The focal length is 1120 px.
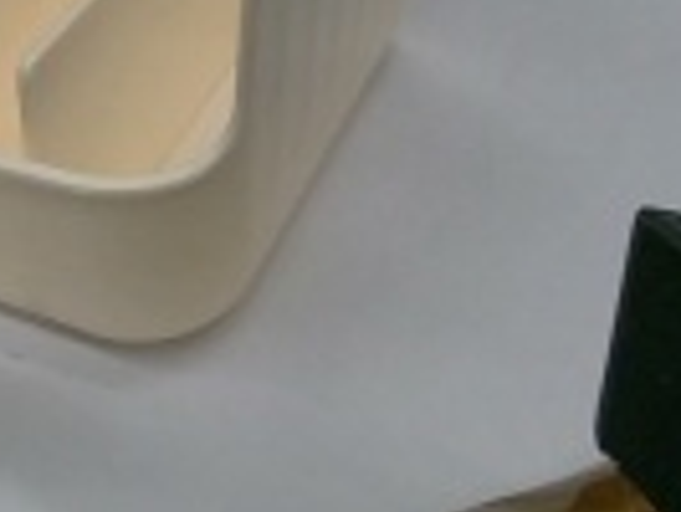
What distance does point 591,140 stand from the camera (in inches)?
10.28

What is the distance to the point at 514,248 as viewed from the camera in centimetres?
23.7

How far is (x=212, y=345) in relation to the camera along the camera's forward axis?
214 millimetres

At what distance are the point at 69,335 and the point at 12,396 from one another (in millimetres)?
17

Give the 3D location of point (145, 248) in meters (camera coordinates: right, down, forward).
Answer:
(-0.032, -0.001, 0.182)

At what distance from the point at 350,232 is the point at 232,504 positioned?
0.07m

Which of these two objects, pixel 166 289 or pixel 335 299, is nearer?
pixel 166 289

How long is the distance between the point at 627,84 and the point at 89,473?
0.16m

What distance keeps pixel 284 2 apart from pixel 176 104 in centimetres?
7.1

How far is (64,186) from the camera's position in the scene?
0.560ft

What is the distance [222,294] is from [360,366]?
0.03 metres

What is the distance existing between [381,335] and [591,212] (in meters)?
0.06

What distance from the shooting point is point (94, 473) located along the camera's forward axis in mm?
193

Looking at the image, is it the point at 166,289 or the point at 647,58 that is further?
the point at 647,58

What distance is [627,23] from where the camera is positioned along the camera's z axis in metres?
0.29

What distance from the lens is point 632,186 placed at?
0.25 meters

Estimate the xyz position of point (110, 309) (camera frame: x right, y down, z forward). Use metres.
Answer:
(-0.041, 0.010, 0.197)

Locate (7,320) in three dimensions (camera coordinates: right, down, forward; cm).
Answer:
(-6.6, 1.3, 21.4)

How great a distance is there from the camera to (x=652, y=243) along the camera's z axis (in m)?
0.09

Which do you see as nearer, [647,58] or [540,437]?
[540,437]

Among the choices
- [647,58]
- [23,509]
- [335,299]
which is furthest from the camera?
[647,58]

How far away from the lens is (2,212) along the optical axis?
0.598ft

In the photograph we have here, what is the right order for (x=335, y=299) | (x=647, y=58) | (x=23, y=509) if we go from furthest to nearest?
(x=647, y=58) → (x=335, y=299) → (x=23, y=509)
